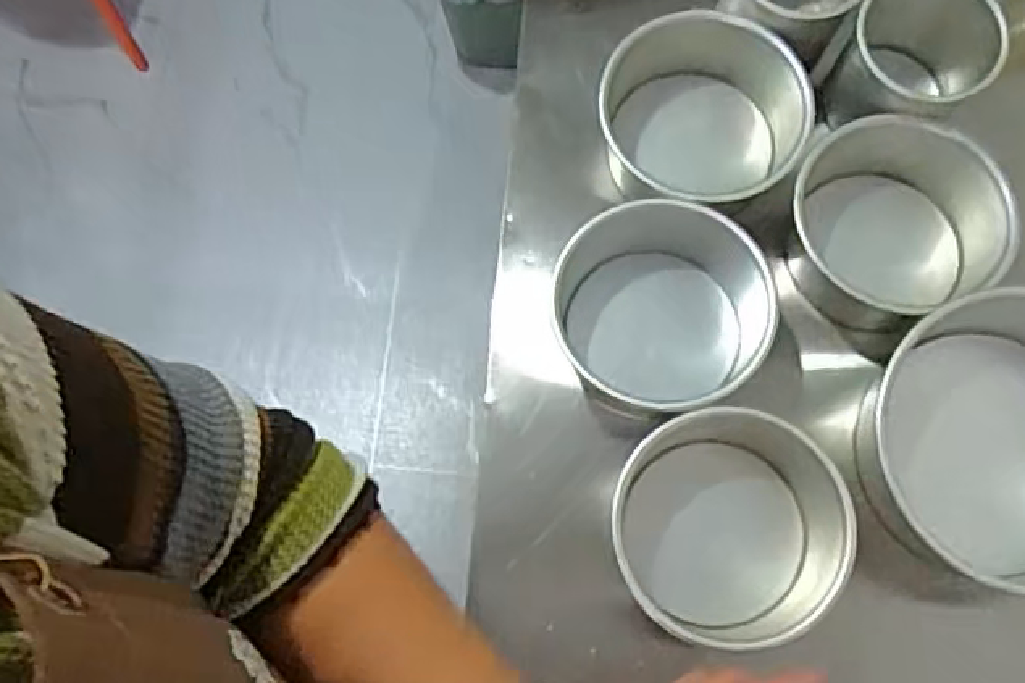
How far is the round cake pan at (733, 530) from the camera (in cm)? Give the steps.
Endpoints: (609, 530), (857, 530)
Real size ~ 17.7 cm
Size in the image = 857 - 609 = 248 px
Focal length ~ 910 px
Distance = focal length * real size / size in the image = 910 * 17.7 / 248 = 64.9 cm
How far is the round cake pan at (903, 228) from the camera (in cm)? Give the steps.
Endpoints: (791, 225), (1018, 225)
Real size ~ 17.4 cm
Size in the image = 1018 - 791 = 227 px
Distance = focal length * real size / size in the image = 910 * 17.4 / 227 = 69.8 cm
